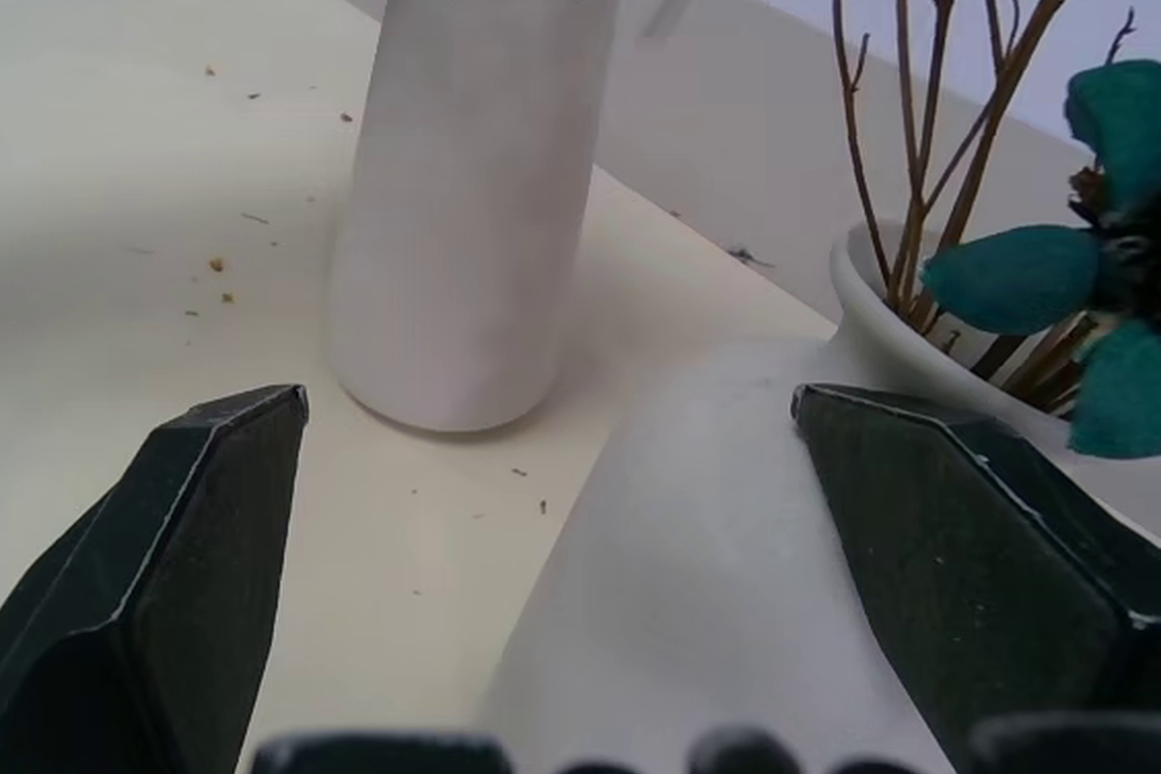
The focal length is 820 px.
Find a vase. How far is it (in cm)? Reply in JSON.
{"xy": [464, 219], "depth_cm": 22.4}
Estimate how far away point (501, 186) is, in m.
0.219
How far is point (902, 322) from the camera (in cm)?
10.4
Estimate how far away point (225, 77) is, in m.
0.437
